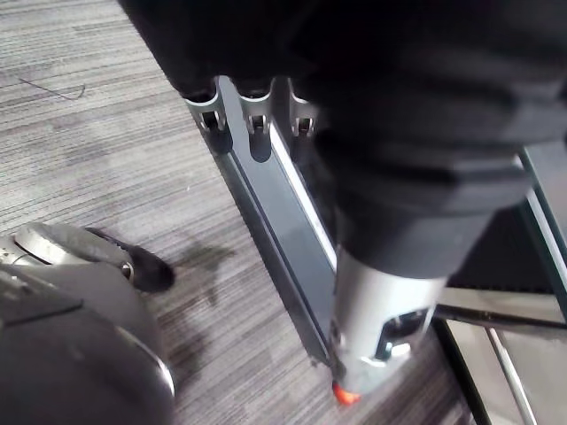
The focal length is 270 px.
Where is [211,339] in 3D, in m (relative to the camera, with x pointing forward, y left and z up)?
(0.544, 0.163, -0.241)

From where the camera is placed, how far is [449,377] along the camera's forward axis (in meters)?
0.760

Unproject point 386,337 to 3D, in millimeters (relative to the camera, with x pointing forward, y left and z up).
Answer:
(97, -34, -42)

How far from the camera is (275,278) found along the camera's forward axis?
58.1 centimetres

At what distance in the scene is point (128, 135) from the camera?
0.549 m

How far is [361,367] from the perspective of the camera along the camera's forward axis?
11.0 centimetres

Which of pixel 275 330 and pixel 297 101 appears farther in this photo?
pixel 275 330

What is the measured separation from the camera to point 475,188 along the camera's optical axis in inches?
2.43

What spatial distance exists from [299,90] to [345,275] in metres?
0.059

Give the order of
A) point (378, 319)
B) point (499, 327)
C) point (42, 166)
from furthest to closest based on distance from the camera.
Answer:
point (499, 327) → point (42, 166) → point (378, 319)

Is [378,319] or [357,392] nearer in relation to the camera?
[378,319]

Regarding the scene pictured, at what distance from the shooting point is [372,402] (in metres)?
0.656

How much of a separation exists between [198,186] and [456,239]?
0.568 metres

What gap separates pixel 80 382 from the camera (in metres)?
0.128

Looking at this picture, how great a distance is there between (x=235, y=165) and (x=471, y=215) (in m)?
0.456

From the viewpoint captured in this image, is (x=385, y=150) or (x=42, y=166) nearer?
(x=385, y=150)

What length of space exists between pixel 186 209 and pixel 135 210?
0.092m

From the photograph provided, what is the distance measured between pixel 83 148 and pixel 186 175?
0.618 feet

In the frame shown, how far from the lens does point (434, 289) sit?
8.7cm

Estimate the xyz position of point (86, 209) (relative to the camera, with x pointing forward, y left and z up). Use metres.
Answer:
(0.504, 0.383, 0.019)

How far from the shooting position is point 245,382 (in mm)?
556

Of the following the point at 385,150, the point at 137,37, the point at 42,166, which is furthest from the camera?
the point at 137,37

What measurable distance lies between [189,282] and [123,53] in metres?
0.497
